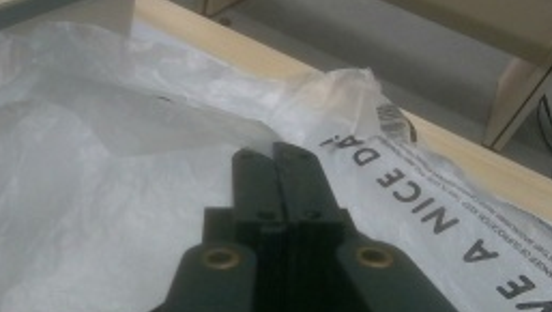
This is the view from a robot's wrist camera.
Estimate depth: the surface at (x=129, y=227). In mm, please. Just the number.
280
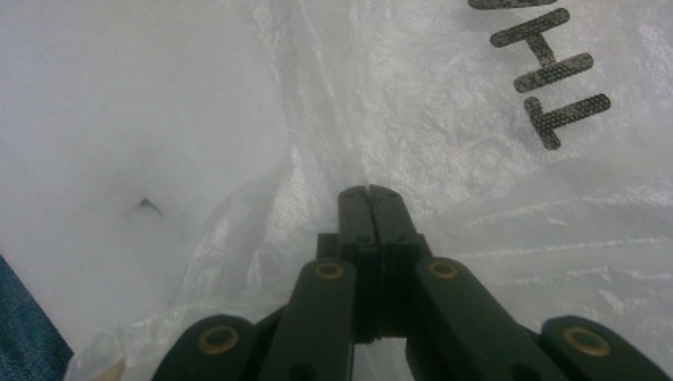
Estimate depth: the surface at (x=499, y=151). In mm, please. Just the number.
128
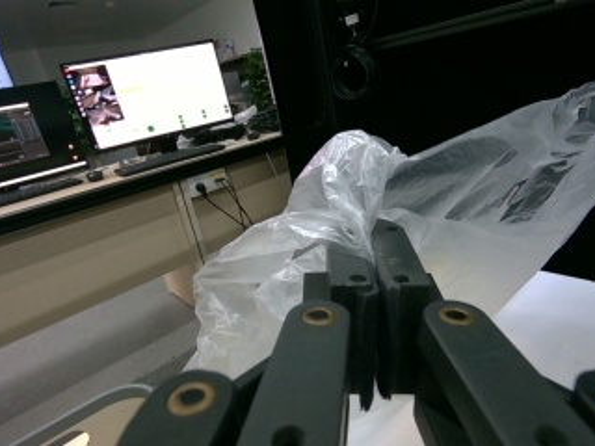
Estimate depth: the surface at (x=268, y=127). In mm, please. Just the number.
2146
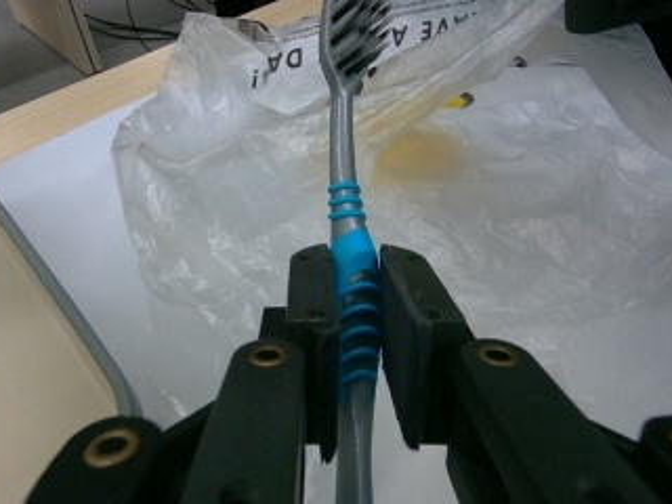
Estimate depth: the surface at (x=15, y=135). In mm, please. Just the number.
384
